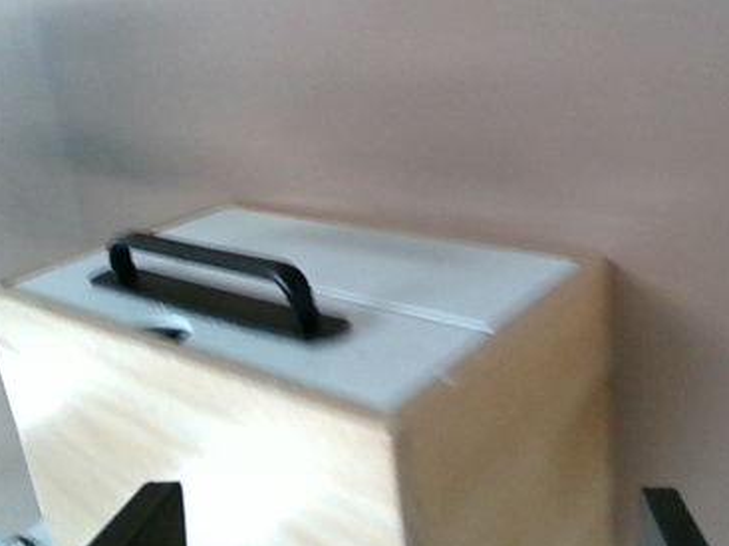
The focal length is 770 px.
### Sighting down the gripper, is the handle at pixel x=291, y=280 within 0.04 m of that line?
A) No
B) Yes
A

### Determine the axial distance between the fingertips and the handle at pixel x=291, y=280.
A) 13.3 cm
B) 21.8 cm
B

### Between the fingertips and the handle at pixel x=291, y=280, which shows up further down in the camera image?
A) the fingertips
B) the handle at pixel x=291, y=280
A

